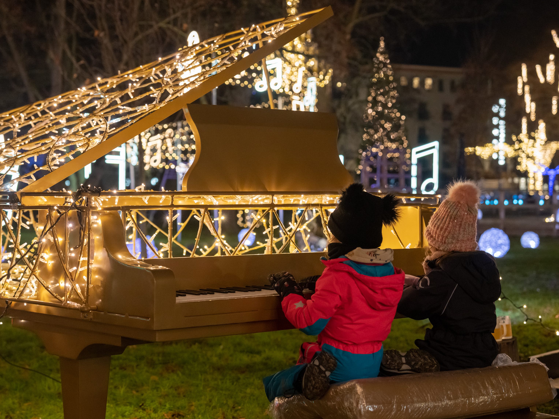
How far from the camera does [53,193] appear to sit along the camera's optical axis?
11.6ft

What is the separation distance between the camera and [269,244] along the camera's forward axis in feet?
13.7

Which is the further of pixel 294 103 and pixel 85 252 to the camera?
pixel 294 103

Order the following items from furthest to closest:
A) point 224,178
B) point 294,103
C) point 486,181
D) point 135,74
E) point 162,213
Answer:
1. point 486,181
2. point 162,213
3. point 294,103
4. point 135,74
5. point 224,178

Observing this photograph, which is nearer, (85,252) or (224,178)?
(85,252)

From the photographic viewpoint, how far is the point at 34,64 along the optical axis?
22703mm

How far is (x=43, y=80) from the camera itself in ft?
77.6

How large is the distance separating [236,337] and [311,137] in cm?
421

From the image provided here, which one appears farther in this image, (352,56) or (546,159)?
(546,159)

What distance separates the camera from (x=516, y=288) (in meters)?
11.3

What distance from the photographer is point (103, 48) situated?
45.2ft

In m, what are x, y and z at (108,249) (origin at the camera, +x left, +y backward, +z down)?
(0.86, -3.13, 0.20)

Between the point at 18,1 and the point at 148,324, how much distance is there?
720 inches

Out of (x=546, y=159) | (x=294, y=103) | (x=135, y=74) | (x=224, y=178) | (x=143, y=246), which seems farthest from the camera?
(x=546, y=159)

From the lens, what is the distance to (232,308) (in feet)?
10.5

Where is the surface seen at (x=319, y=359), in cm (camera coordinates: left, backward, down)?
(-21, -326, 79)

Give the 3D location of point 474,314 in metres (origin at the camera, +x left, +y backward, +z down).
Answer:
(-1.12, -3.59, 0.61)

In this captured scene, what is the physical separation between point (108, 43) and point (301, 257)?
10798mm

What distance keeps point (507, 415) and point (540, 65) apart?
29171mm

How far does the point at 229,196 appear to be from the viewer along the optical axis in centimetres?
420

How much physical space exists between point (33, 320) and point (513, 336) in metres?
4.27

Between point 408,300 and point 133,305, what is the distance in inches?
62.5

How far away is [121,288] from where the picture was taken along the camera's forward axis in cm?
307
